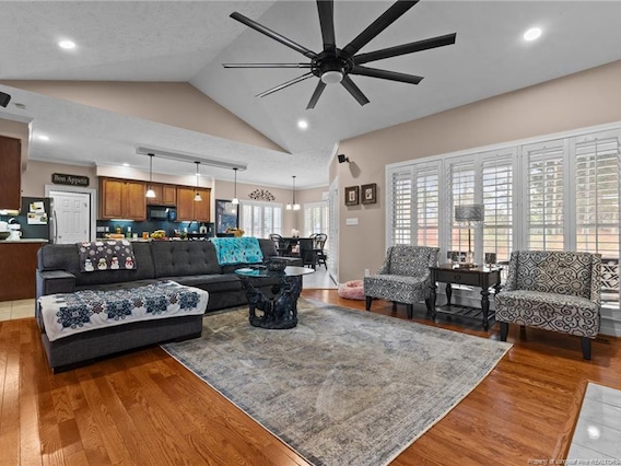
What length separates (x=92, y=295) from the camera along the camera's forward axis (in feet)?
8.84

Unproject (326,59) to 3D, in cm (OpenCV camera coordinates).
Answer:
(12, -134, 246)

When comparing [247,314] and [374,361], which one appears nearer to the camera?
[374,361]

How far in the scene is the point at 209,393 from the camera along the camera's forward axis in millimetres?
2063

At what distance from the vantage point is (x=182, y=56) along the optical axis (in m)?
4.00

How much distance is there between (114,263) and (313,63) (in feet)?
10.3

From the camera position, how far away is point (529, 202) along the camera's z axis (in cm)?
377

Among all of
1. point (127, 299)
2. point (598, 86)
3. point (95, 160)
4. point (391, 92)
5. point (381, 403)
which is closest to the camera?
point (381, 403)

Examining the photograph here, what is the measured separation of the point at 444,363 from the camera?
2.62 meters

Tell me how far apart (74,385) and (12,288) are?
3.78 m

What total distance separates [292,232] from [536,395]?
9.38m

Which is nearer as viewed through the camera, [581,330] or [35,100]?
[581,330]

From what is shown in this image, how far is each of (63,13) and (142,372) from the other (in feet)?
10.2

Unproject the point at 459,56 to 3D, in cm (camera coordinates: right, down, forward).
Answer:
(165, -196, 361)

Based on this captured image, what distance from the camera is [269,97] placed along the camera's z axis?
196 inches

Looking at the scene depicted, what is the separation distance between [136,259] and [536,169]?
4.91 metres

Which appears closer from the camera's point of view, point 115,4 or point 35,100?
point 115,4

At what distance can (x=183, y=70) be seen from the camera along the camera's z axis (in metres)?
4.48

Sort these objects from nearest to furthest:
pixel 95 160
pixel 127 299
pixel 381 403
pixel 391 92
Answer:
pixel 381 403, pixel 127 299, pixel 391 92, pixel 95 160

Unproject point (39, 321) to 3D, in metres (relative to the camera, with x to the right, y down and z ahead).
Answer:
(-2.62, 0.85, 2.94)

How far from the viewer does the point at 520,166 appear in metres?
3.84

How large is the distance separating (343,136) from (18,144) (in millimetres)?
5238

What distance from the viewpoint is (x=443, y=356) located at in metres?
2.77
